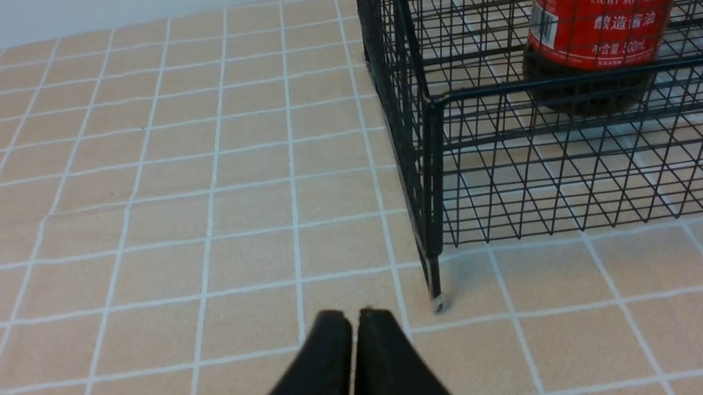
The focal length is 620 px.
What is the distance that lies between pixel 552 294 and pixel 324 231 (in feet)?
0.399

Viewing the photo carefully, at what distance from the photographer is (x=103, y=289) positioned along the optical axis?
0.323 metres

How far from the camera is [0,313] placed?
0.316 meters

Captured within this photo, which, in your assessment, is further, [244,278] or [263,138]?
[263,138]

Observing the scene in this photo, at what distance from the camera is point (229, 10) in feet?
1.867

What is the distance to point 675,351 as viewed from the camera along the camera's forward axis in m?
0.266

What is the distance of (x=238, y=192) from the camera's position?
1.224ft

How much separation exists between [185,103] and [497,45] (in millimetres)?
234

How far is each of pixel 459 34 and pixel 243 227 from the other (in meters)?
0.240

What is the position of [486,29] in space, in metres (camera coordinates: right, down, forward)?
(0.100, -0.125, 0.469)

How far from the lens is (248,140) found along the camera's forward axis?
412mm

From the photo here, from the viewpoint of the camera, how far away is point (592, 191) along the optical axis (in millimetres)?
324

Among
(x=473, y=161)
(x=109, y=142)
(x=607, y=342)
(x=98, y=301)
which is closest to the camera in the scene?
(x=607, y=342)

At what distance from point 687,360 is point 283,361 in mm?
171

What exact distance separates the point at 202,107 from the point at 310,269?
7.38 inches

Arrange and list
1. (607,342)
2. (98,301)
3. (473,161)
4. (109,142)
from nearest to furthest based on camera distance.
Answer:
(607,342)
(98,301)
(473,161)
(109,142)

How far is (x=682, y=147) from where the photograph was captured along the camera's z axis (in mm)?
361

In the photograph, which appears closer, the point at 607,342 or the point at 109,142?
the point at 607,342

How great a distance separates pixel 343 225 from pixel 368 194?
0.028m

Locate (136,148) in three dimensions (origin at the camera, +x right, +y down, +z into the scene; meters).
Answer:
(-0.145, -0.033, 0.419)

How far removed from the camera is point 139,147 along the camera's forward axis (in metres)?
0.419

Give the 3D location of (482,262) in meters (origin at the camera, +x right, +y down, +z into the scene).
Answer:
(0.065, 0.033, 0.312)
